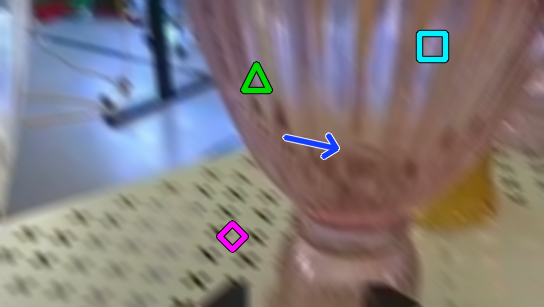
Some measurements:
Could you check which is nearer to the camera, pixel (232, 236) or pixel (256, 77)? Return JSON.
{"value": "pixel (256, 77)"}
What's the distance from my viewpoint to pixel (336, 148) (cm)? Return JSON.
{"value_cm": 8.6}
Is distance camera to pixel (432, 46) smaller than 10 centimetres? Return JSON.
{"value": true}
